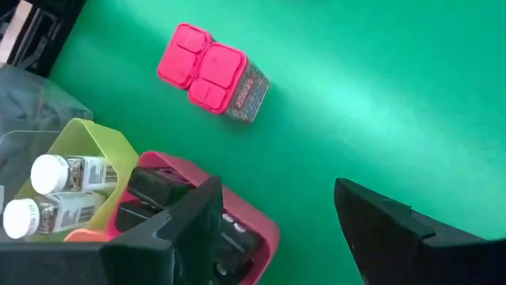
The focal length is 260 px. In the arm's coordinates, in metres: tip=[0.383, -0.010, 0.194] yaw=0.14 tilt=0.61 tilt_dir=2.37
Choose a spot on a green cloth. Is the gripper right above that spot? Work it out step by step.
Green cloth: pixel (382, 115)
Going straight down, the gripper lands at: (334, 179)
Gap right in the picture ≈ 0.051 m
Gap up in the picture ≈ 0.069 m
Picture right, in the arm's axes = (cos(yaw), sin(yaw)) = (cos(0.14), sin(0.14)) = (0.990, 0.140)
Picture up, in the arm's axes = (-sin(yaw), cos(yaw)) = (-0.140, 0.990)
Move = gap right · picture right + gap up · picture up = 0.051 · (0.990, 0.140) + 0.069 · (-0.140, 0.990) = (0.041, 0.075) m
Goal = tip + move = (0.383, -0.010) + (0.041, 0.075) = (0.424, 0.065) m
Length of the move = √(0.041² + 0.075²) = 0.085 m
Lined up (within 0.02 m)? 0.085 ≥ 0.02, so no
